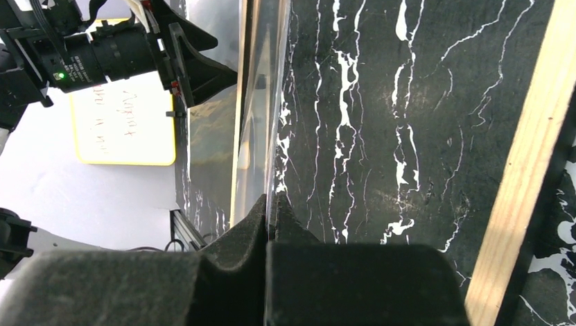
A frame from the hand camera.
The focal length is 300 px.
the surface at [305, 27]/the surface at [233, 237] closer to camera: The surface at [233, 237].
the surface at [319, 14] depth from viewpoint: 11 inches.
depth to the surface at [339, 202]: 10 inches.
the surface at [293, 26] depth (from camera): 12 inches.
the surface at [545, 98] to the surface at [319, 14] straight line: 8 inches.
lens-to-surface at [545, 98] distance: 5 inches.
